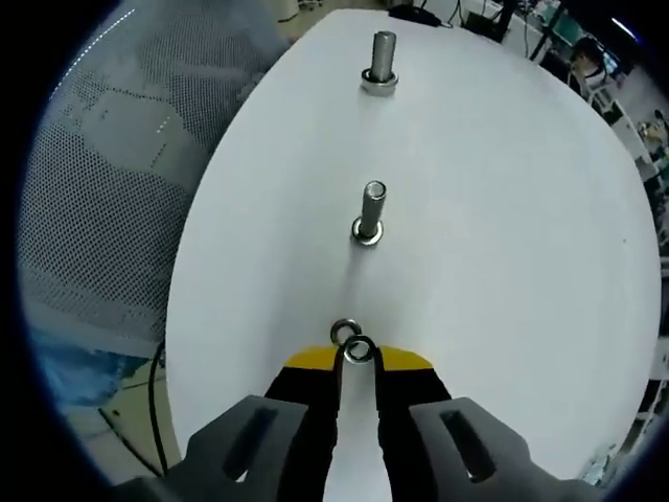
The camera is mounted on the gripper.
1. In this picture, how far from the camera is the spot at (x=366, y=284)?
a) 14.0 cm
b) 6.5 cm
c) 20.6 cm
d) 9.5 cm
a
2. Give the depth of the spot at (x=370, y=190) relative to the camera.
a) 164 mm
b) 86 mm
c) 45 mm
b
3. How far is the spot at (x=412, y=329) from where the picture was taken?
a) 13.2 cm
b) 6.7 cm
a
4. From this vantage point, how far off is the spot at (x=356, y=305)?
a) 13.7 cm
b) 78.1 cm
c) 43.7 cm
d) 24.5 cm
a
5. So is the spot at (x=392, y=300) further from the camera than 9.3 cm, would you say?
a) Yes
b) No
a
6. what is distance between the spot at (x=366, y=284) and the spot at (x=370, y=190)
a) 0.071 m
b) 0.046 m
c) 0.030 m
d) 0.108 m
a
